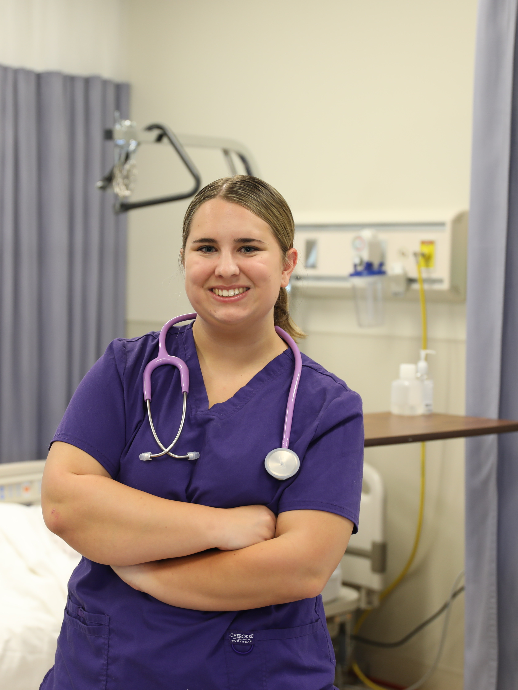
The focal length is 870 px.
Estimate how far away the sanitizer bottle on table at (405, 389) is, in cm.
240.6
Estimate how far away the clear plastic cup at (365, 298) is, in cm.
293.4
